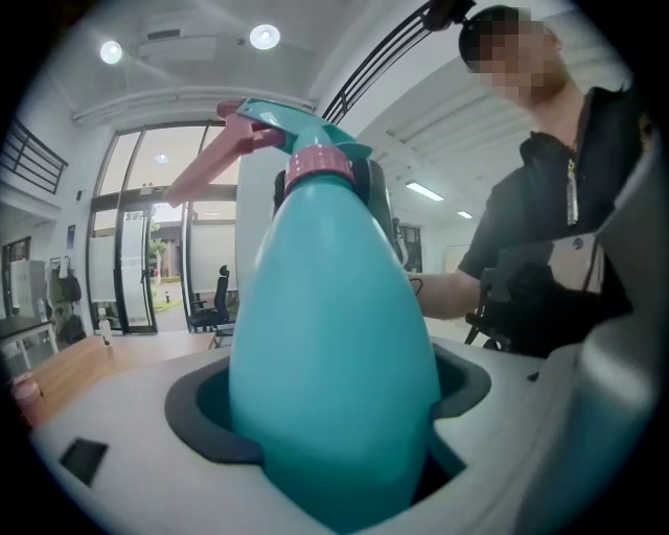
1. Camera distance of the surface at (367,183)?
103 mm
